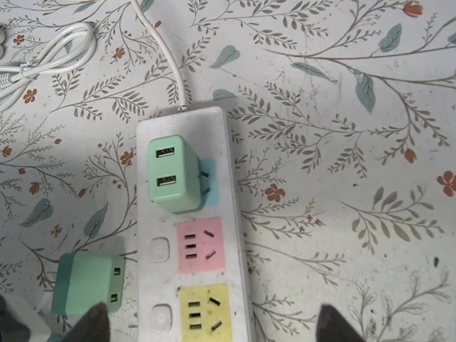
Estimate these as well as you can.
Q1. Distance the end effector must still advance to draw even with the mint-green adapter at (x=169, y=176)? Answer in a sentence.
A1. The forward distance from the fingertips along the tool axis to the mint-green adapter at (x=169, y=176) is 10.6 cm.

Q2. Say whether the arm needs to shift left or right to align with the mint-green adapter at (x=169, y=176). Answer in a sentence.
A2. Aligning the TCP with the mint-green adapter at (x=169, y=176) requires a shift to the left.

